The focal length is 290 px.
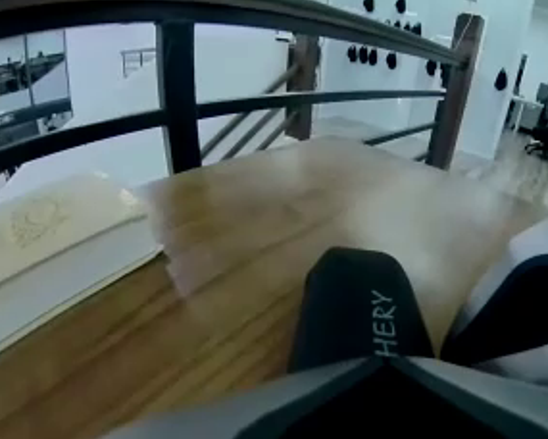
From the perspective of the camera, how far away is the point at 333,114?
4.040 metres

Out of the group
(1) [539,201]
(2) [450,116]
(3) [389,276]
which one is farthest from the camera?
(1) [539,201]

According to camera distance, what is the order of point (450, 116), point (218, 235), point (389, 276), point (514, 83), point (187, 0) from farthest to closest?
point (514, 83), point (450, 116), point (187, 0), point (218, 235), point (389, 276)

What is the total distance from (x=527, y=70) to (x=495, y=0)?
4.113 ft

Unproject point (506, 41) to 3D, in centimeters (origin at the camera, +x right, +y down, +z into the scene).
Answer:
(244.1, -210.8, 223.5)

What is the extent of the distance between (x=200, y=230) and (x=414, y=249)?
8.24 inches

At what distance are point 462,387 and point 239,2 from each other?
62.5 cm

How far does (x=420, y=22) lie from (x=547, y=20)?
1.848 metres

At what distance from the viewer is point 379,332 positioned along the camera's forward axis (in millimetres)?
118

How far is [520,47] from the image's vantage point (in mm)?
2144

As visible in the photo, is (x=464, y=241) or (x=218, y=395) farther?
(x=464, y=241)

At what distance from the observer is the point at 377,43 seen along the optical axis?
79.4cm

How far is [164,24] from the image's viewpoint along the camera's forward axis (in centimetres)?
45.2

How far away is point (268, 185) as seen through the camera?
0.382m

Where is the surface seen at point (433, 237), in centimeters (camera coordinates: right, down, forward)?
(16.0, 2.0, 26.4)

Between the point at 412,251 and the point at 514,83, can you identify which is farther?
the point at 514,83

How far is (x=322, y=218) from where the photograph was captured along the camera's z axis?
30.8 cm

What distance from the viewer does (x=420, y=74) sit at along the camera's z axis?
3.116 meters

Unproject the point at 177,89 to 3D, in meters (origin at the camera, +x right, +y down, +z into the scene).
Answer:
(-0.179, -0.223, 0.513)

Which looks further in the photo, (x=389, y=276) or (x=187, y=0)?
(x=187, y=0)

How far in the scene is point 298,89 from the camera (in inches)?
96.67

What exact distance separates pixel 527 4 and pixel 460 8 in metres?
0.802

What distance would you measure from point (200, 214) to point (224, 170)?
12.0 cm
